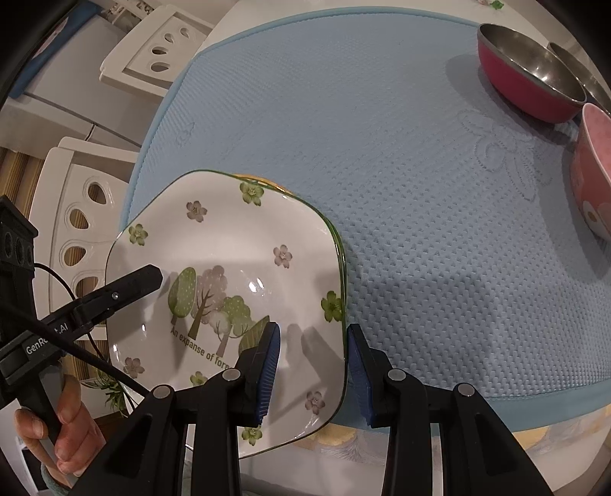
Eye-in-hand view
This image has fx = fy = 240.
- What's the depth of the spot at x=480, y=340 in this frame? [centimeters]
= 12
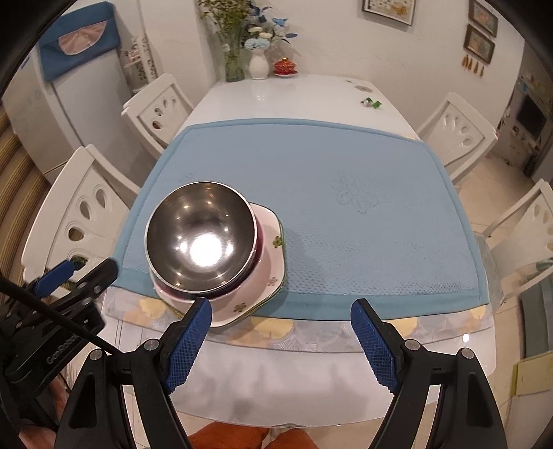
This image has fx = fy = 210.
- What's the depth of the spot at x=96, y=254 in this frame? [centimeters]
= 35
